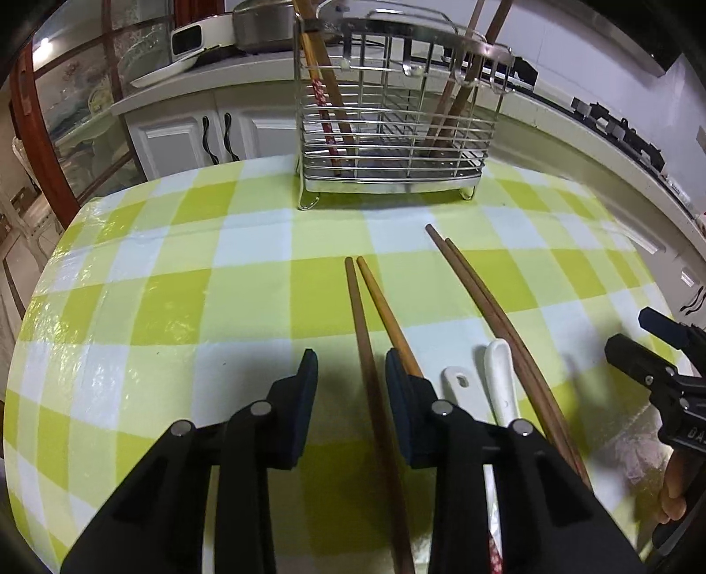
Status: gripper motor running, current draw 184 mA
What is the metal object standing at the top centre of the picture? A wire utensil basket
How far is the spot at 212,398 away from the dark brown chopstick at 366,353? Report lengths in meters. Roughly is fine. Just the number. 0.09
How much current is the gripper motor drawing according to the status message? The gripper motor is drawing 184 mA.
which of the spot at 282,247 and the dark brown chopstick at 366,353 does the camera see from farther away spot at 282,247
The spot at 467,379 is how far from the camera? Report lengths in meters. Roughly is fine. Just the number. 0.13
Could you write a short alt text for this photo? Black gripper jaws reach toward utensils laid out on a checkered tablecloth in a kitchen.
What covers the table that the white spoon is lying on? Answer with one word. Tablecloth
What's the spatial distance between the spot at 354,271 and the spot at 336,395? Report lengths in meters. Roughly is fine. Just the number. 0.08
